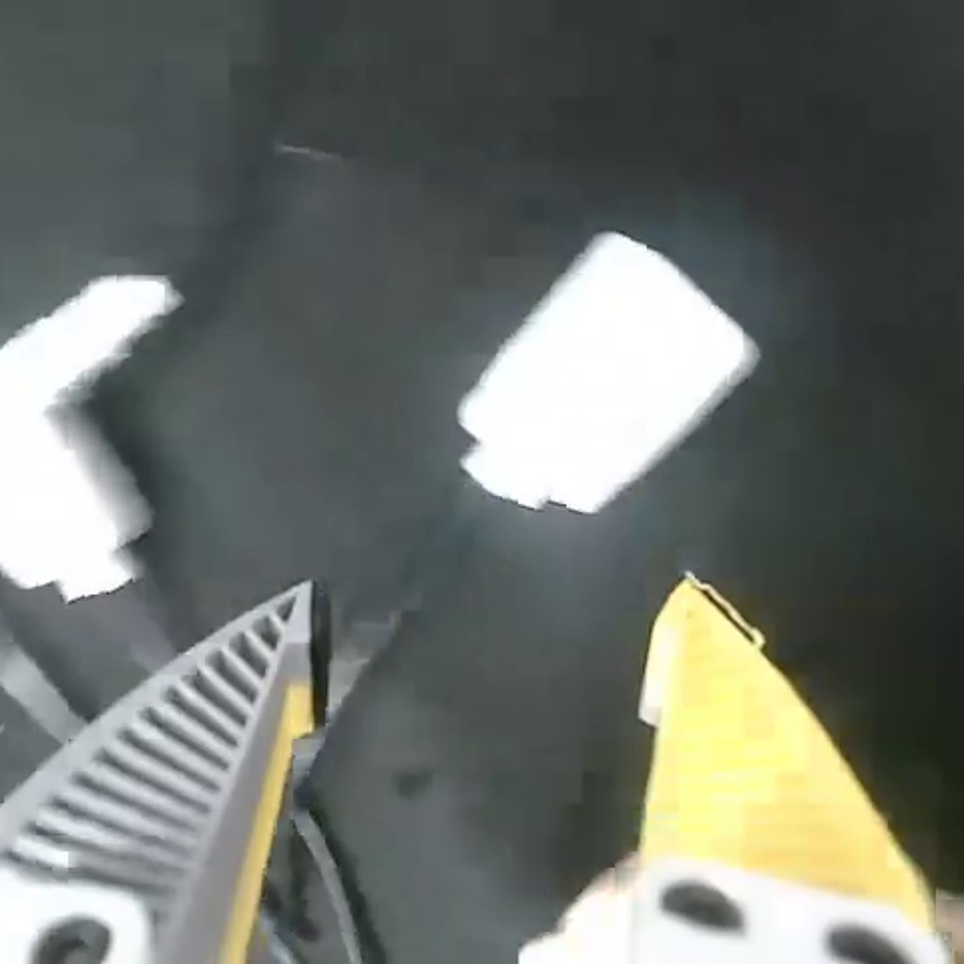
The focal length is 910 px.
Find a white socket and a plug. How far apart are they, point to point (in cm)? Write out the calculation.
White socket: pixel (609, 370), depth: about 19.4 cm
Plug: pixel (11, 452), depth: about 19.9 cm
Offset across the image: about 13.0 cm
Depth offset = 19.9 - 19.4 = 0.5 cm
Distance = sqrt(offset across the image^2 + depth offset^2) = sqrt(13.0^2 + 0.5^2) = 13.0 cm
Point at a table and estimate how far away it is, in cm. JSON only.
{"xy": [872, 242], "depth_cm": 19.0}
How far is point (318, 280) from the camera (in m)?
0.210
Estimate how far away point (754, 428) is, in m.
0.199
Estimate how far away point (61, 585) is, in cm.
23.2
